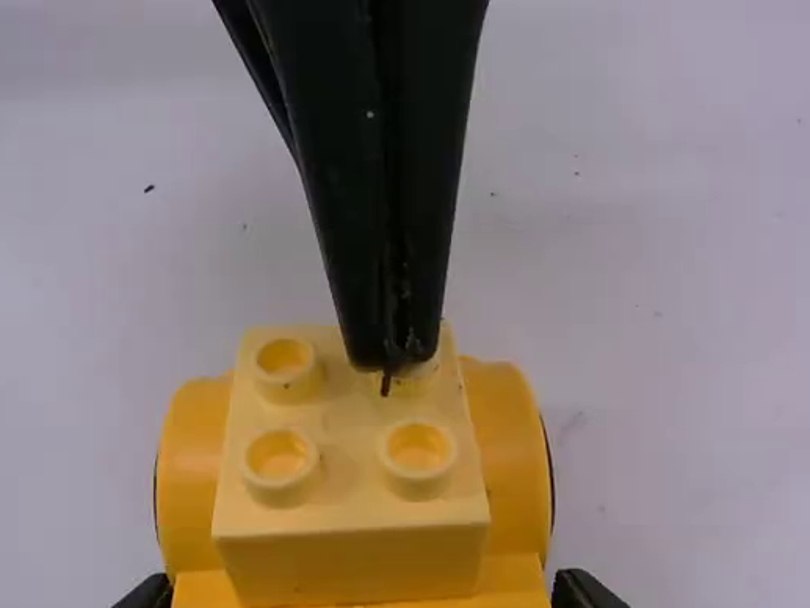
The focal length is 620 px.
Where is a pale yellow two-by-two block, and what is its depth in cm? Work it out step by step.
Pixel: (350, 547)
Endpoints: (220, 465), (480, 465)
Span in the image = 480 − 220 = 260 px
True span ≈ 3.4 cm
Depth = focal length × true span / span in the image = 620 × 3.4 / 260 = 8.1 cm
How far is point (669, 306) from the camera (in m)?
0.148
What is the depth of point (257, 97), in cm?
22.2
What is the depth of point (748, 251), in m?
0.160
